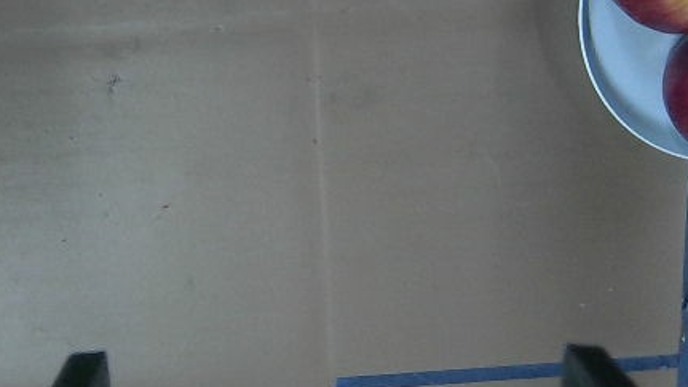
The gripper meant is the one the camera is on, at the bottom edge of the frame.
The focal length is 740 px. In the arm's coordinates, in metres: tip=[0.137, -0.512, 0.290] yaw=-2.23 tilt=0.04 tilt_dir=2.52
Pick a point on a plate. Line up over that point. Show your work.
Plate: at (626, 51)
Going straight down, the gripper lands at: (297, 130)
Error right in the image ≈ 0.194 m
Error up in the image ≈ 0.045 m
Image right, in the arm's axes = (cos(yaw), sin(yaw)) = (cos(-2.23), sin(-2.23)) = (-0.612, -0.790)
Image up, in the arm's axes = (-sin(yaw), cos(yaw)) = (0.790, -0.612)
Move = error right × image right + error up × image up = 0.194 × (-0.612, -0.790) + 0.045 × (0.790, -0.612) = (-0.083, -0.181) m
Target = tip + move = (0.137, -0.512) + (-0.083, -0.181) = (0.054, -0.693) m
Distance to move = √((-0.083)² + (-0.181)²) = 0.199 m
Already lined up (within 0.02 m)? 0.199 ≥ 0.02, so no
